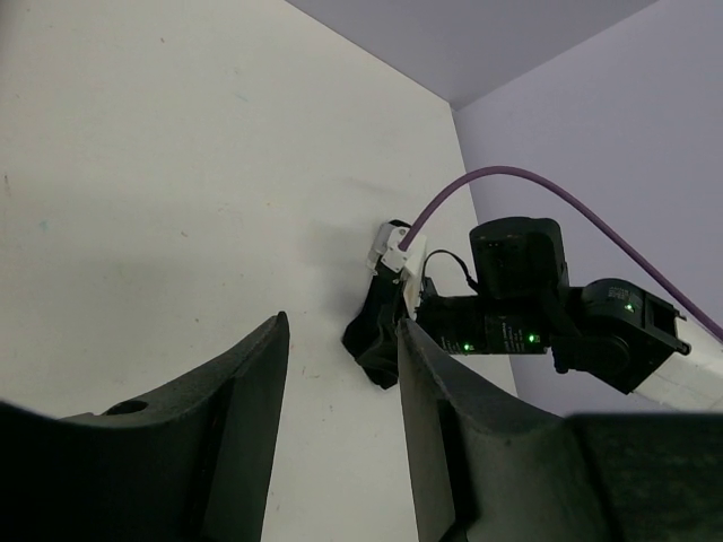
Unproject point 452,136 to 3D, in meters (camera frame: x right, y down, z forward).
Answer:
(0.180, -0.268, 0.856)

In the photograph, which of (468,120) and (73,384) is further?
(468,120)

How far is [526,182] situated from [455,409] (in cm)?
82.8

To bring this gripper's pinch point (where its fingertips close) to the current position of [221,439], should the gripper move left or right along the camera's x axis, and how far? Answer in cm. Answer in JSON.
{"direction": "left", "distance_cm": 1.9}

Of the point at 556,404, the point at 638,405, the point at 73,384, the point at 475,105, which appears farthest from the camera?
the point at 475,105

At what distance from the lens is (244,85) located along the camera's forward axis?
0.478 meters

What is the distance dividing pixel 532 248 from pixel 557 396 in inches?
21.30

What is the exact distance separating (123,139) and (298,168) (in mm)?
194

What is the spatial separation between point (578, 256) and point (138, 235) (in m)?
0.690

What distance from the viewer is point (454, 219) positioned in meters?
0.778

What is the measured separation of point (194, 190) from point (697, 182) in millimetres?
704

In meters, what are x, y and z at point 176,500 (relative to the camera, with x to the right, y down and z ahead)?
(-0.026, 0.032, 0.063)

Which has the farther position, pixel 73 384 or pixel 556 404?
pixel 556 404

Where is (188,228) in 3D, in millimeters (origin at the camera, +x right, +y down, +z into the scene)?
(-151, -40, 387)

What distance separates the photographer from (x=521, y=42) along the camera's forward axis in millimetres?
734

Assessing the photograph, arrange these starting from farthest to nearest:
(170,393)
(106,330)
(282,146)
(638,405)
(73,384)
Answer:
(638,405) → (282,146) → (106,330) → (73,384) → (170,393)

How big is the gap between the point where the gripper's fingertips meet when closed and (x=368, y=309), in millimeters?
383

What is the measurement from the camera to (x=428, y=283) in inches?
17.55

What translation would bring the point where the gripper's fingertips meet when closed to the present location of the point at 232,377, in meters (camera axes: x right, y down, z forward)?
(-0.020, 0.004, -0.059)

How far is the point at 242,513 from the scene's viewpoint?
0.307ft

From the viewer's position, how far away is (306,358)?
45.3 centimetres

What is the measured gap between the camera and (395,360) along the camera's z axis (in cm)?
46.0

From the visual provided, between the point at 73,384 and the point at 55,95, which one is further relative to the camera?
the point at 55,95

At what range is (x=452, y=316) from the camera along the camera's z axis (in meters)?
0.402

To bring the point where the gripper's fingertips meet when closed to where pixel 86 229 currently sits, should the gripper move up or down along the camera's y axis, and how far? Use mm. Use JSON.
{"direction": "up", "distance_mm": 50}

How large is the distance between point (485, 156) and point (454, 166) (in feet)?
0.304

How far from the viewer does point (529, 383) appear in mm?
813
